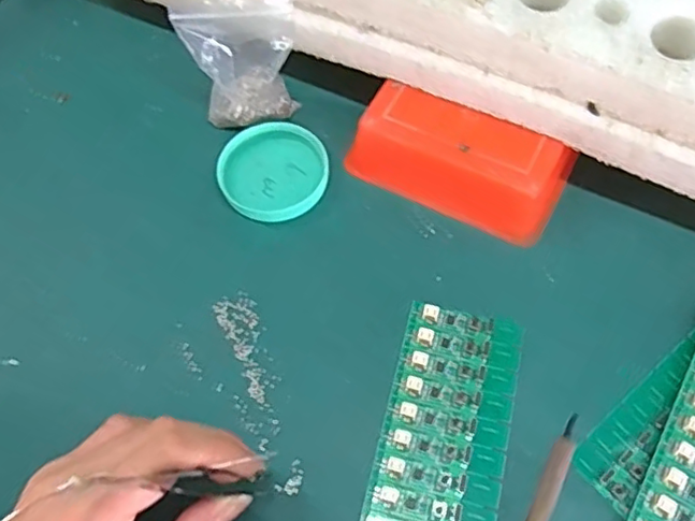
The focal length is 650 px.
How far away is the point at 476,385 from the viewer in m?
0.34

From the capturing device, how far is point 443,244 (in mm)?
383

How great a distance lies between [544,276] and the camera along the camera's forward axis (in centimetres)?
37.0

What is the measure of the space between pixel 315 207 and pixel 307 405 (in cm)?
12.4

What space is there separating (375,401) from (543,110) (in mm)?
182

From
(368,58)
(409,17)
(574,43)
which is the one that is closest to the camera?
(574,43)

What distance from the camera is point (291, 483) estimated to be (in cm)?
32.4

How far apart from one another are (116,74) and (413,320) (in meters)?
0.28

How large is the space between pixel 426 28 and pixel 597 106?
0.331 feet

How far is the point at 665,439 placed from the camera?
31.4 cm

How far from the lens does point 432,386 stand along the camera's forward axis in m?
0.34

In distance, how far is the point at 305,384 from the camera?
1.141ft

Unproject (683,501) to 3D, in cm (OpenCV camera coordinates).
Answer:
(15.9, 11.4, 30.2)

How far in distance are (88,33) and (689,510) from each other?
48.7 centimetres

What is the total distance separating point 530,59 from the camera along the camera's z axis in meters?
0.33

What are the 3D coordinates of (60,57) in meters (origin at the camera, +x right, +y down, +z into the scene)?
(-0.205, -0.146, 0.467)

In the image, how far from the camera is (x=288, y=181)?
0.41m

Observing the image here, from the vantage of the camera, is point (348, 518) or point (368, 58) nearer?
point (348, 518)

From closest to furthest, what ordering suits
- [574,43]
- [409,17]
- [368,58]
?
1. [574,43]
2. [409,17]
3. [368,58]

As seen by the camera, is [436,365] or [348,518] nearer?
[348,518]

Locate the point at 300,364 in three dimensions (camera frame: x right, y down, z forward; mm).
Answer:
(-25, 56, 354)

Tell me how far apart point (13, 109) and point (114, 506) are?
29.7cm
